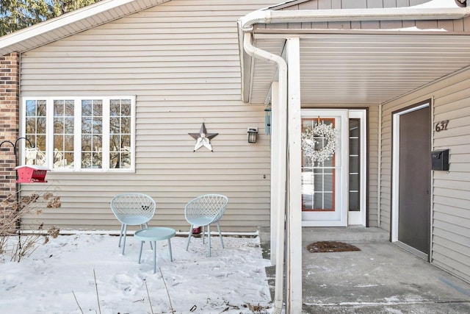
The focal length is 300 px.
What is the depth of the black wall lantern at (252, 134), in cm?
496.1
